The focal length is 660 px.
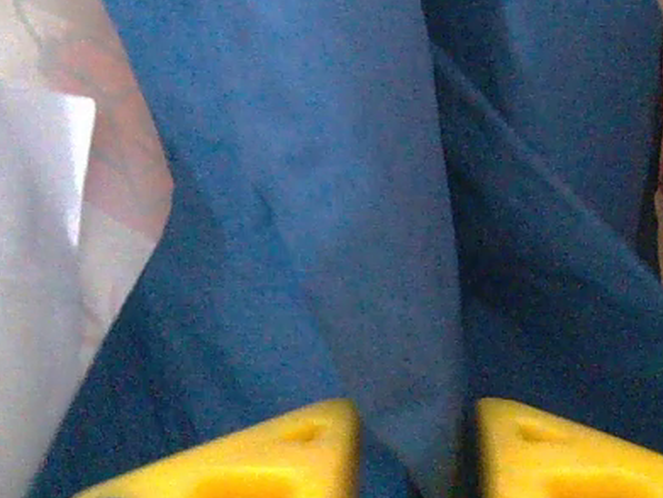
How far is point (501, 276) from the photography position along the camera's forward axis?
0.11 m

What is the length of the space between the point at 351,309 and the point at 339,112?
2.4 cm

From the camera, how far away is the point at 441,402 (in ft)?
0.27

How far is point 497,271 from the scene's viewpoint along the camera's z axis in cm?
11.1

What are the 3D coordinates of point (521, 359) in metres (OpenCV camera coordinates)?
(0.032, 0.019, 0.110)

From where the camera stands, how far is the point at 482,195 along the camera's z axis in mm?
109

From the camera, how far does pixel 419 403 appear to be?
0.268ft

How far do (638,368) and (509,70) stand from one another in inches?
2.13

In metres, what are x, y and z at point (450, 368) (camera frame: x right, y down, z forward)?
(0.015, 0.015, 0.084)

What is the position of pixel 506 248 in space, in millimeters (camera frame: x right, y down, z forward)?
(29, 0, 109)

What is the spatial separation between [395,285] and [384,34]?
0.03 meters

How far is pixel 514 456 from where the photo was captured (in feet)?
0.24

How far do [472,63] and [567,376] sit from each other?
0.06 meters

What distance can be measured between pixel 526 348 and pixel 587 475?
0.136ft

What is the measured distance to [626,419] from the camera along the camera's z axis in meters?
0.10

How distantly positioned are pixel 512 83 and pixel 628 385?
0.176 ft

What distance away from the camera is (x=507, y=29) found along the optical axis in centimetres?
11.0

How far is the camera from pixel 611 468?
0.230 ft
